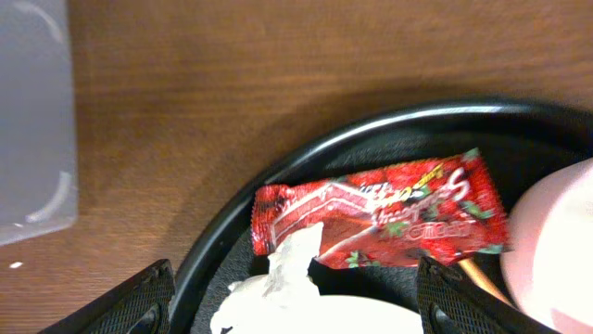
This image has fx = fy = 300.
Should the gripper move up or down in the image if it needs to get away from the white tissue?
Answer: up
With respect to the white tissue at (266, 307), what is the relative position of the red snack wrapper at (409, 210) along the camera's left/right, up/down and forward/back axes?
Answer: 76 millimetres right; 48 millimetres up; 10 millimetres forward
